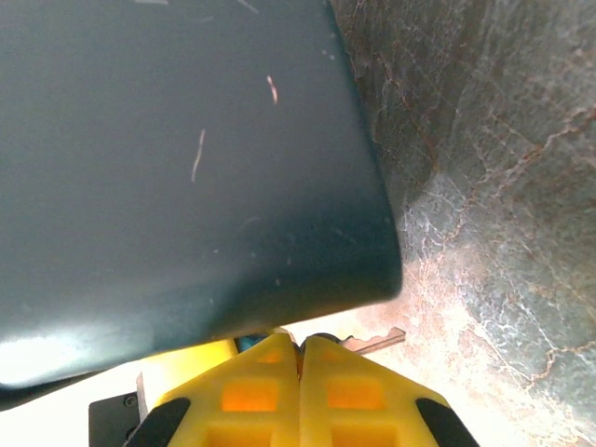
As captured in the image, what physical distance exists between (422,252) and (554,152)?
6.9cm

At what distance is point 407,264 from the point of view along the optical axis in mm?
149

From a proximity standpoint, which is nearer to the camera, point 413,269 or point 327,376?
point 327,376

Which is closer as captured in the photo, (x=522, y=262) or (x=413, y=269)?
(x=522, y=262)

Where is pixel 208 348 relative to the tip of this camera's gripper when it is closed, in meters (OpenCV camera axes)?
(-0.029, 0.004, 0.018)

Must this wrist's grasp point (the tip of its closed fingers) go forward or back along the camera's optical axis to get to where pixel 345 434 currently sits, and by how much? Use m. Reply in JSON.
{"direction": "back", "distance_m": 0.034}

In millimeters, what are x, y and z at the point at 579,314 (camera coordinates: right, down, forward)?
(58, 20, 75)

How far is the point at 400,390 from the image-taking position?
0.218 feet

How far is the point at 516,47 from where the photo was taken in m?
0.07

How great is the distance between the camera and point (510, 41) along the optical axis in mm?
70

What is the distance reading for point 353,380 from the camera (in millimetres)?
71

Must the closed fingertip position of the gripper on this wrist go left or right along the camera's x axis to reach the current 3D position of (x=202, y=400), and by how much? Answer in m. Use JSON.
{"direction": "left", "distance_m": 0.018}

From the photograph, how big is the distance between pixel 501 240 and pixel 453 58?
46mm

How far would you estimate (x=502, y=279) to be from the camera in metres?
0.10

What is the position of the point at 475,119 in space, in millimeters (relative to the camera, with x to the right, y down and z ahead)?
(41, -24, 86)

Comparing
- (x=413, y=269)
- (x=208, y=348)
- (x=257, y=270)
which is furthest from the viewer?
(x=413, y=269)

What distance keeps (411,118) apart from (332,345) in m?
0.07

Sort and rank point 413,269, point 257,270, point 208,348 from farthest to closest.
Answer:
point 413,269
point 208,348
point 257,270

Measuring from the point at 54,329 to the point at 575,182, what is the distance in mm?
92

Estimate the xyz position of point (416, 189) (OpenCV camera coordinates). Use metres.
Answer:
(0.039, -0.010, 0.123)

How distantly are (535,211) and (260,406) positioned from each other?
0.07 m

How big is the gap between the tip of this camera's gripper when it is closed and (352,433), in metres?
0.04

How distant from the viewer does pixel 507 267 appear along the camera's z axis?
3.62 inches

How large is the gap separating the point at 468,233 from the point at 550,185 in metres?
0.03

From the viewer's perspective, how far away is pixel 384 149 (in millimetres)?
136

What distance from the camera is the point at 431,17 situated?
3.49 inches
